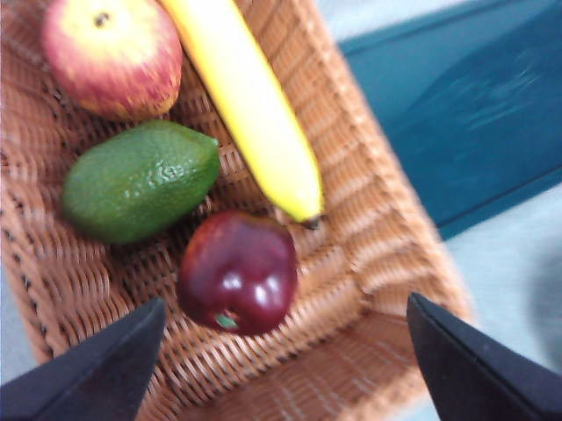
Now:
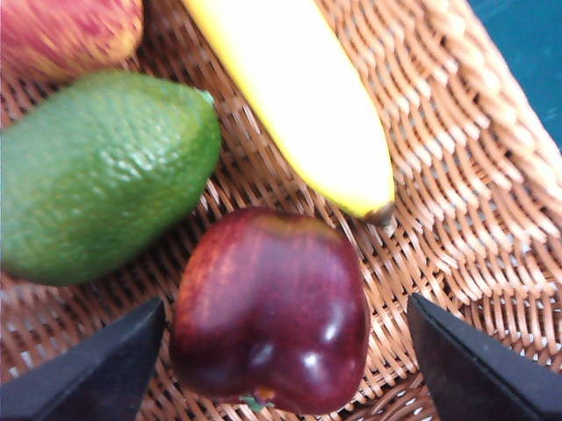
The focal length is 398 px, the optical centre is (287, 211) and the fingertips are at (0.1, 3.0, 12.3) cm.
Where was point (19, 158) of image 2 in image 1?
[111, 160]
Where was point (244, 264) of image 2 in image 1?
[228, 233]
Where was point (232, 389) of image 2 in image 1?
[212, 305]
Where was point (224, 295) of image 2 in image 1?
[216, 250]
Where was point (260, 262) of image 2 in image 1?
[237, 234]
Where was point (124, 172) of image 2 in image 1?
[166, 175]
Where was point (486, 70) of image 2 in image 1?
[371, 145]
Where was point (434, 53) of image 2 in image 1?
[346, 133]
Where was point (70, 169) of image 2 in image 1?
[138, 169]
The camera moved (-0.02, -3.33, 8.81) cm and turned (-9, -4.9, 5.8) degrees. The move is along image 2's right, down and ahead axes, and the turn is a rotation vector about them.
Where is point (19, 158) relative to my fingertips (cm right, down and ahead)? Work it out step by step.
In image 1: (111, 160)
Lens distortion: small
Without the rotation = (111, 160) rotated by (9, 4.9, -5.8) degrees = (139, 114)
Parallax in x = 139 - 19 = 120 px
Pixels from centre = 139 - 287 = -148 px
Depth = (focal length · move right - pixels from centre · move ahead) / parallax = (398 · (-0.02) - (-148) · 8.81) / 120 = (-7.96 - (-1303.88)) / 120 = 1295.92 / 120 = 10.8 cm
Right of the camera = (x - centre x) · depth / focal length = (19 - 287) · 10.8 / 398 = -7.3 cm
Down from the camera = (y - centre y) · depth / focal length = (158 - 211) · 10.8 / 398 = -1.4 cm
Offset = (right, down, depth) - fingertips = (-7.3, -1.4, 10.8) - (0.1, 3.0, 12.3) = (-7.4, -4.4, -1.5) cm
Between the fingers? no
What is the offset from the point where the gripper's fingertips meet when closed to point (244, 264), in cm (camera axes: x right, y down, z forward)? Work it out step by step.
In image 1: (228, 233)
Lens distortion: small
Without the rotation = (228, 233) rotated by (9, 4.9, -5.8) degrees = (262, 175)
Parallax in y = 175 - 264 = -89 px
Pixels from centre = 175 - 211 = -36 px
Depth = (focal length · move down - pixels from centre · move ahead) / parallax = (398 · (-3.33) - (-36) · 8.81) / (-89) = (-1325.34 - (-317.16)) / (-89) = -1008.18 / (-89) = 11.3 cm
Right of the camera = (x - centre x) · depth / focal length = (244 - 287) · 11.3 / 398 = -1.2 cm
Down from the camera = (y - centre y) · depth / focal length = (264 - 211) · 11.3 / 398 = 1.5 cm
Offset = (right, down, depth) - fingertips = (-1.2, 1.5, 11.3) - (0.1, 3.0, 12.3) = (-1.3, -1.5, -1.0) cm
Between the fingers? maybe
